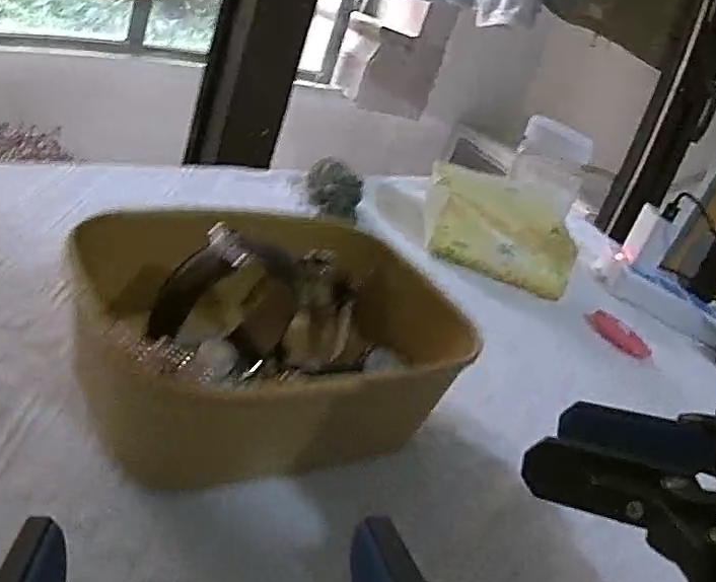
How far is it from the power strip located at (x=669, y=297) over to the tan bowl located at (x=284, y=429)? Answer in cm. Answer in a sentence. I get 49.0 cm.
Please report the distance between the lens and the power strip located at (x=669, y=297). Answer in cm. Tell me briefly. Close to 56.1 cm.
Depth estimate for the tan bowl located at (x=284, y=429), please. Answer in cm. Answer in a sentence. That's 20.7 cm.
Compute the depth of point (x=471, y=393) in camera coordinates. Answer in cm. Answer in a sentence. I'd estimate 33.5 cm.
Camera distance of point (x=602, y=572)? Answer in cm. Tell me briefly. Somewhere near 25.3 cm.
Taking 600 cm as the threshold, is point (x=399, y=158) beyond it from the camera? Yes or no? No.
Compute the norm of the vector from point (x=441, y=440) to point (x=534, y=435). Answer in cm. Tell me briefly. Roughly 6.7 cm.
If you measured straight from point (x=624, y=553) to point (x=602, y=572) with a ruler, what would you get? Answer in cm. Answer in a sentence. My estimate is 2.3 cm.
